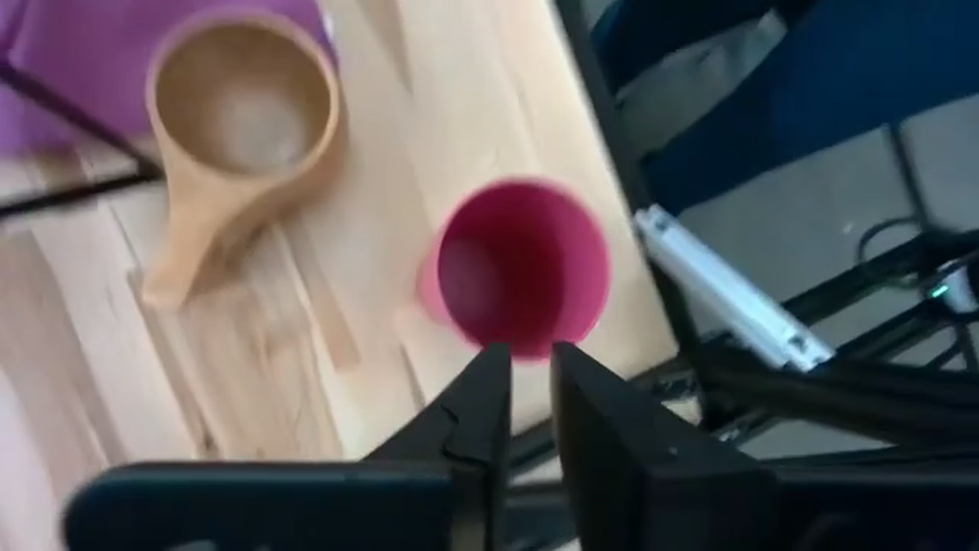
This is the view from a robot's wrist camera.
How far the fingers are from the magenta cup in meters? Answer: Approximately 0.215 metres.
